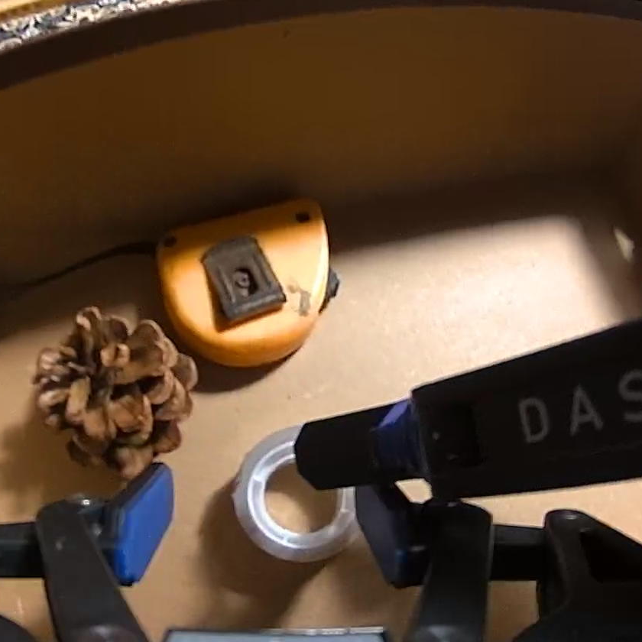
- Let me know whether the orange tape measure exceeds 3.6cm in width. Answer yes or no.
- yes
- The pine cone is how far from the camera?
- approx. 16.5cm
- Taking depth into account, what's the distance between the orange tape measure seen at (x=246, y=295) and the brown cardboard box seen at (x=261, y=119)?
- approx. 5.8cm
